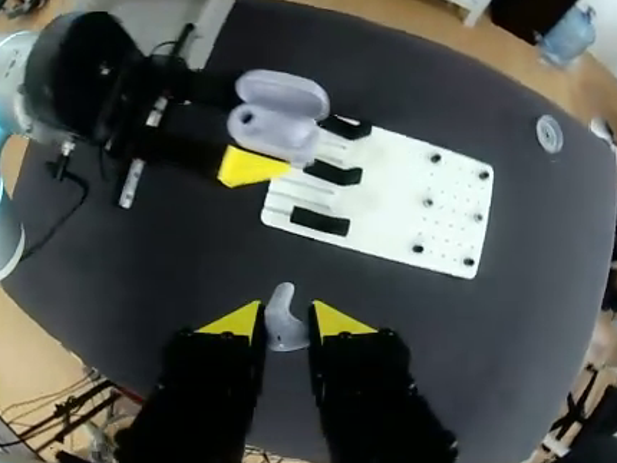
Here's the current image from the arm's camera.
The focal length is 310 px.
So how much further back is pixel <45, 234> than the case near <276, 108>, then? Approx. 21.9 cm.
What's the depth of pixel <485, 123> in this frame? Approx. 38.3 cm.
Any idea how far the case near <276, 108> is from pixel <528, 83>? Approx. 167.3 cm.
Identify whichever of pixel <108, 347> and pixel <347, 0> lies farther from the camera. Pixel <347, 0>.
depth from camera for pixel <528, 83> Approx. 113.3 cm.
